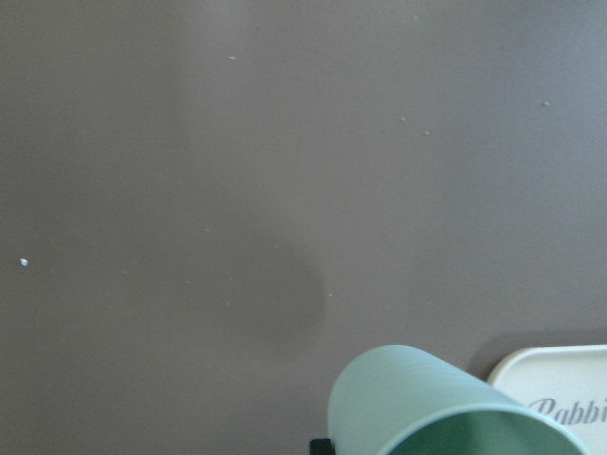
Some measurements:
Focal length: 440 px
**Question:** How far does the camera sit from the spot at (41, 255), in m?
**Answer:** Approximately 0.227 meters.

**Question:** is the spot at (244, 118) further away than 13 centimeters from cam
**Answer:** yes

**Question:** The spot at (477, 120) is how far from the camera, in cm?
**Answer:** About 27.2 centimeters from the camera.

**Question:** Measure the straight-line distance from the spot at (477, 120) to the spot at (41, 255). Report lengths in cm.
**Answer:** About 25.9 centimeters, straight-line.

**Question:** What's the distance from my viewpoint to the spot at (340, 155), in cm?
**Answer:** The camera is 25.6 centimeters from the spot at (340, 155).

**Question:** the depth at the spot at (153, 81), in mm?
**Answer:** Its depth is about 239 millimeters.

